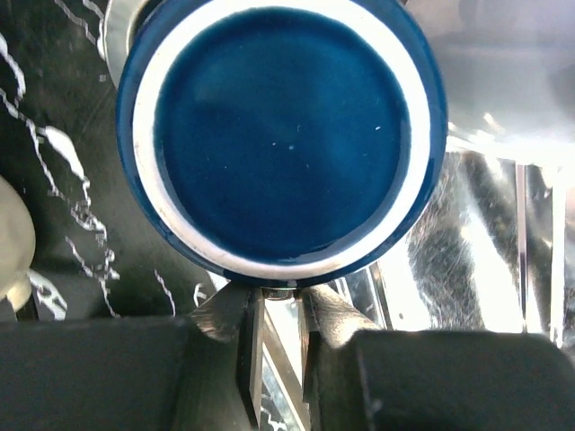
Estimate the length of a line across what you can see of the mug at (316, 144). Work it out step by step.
Real size ≈ 7.7 cm
Opposite edges: (119, 144), (445, 144)
Apparent size = 445 - 119 = 326 px
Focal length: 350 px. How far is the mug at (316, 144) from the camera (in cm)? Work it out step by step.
Distance from the camera = focal length × real size / apparent size = 350 × 7.7 / 326 = 8.3 cm
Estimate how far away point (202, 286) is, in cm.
20.1
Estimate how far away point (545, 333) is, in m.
0.034
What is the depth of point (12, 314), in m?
0.190
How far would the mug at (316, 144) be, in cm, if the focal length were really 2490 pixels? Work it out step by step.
Distance from the camera = focal length × real size / apparent size = 2490 × 7.7 / 326 = 58.8 cm
